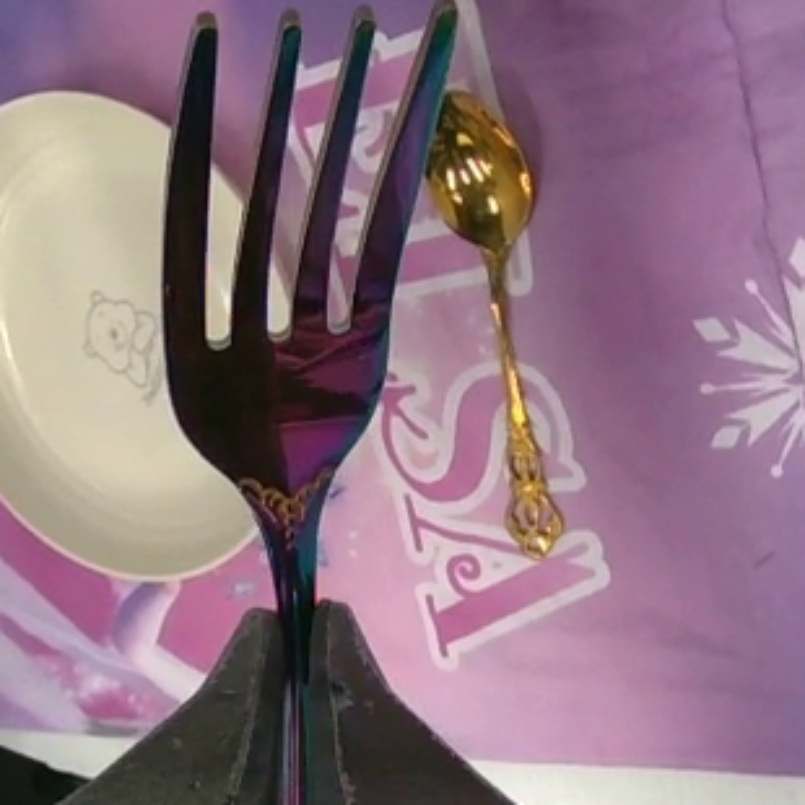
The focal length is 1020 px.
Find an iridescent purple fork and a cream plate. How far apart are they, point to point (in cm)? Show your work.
Iridescent purple fork: pixel (302, 344), depth ≈ 11.9 cm
Cream plate: pixel (79, 325), depth ≈ 43.5 cm
Offset across the image ≈ 11.4 cm
Depth offset = 43.5 - 11.9 = 31.6 cm
Distance = √(offset across the image² + depth offset²) = √(11.4² + 31.6²) = 33.6 cm
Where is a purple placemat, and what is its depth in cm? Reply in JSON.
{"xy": [793, 159], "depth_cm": 28.4}
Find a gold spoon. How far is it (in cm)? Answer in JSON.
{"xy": [494, 289], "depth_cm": 34.0}
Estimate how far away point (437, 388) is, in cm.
36.3
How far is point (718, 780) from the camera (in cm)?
36.9
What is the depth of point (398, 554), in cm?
40.1
